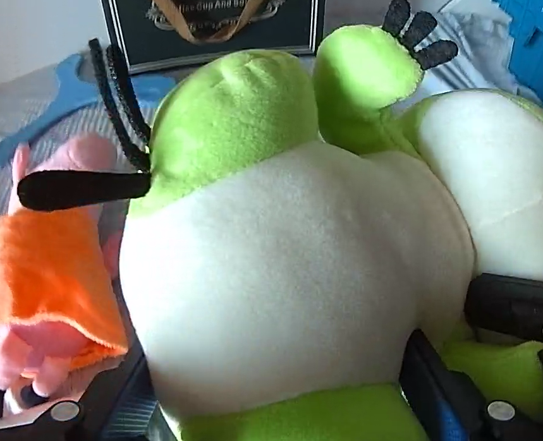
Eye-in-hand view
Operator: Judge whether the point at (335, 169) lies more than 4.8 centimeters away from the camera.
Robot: yes
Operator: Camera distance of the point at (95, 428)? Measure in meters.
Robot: 0.065 meters
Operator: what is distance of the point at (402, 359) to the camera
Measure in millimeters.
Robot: 95 millimeters
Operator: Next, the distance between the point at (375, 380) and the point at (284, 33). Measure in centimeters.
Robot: 46.8 centimeters
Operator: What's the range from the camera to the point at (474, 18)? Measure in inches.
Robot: 25.6 inches
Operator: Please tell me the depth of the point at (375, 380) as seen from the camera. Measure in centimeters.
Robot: 8.7 centimeters
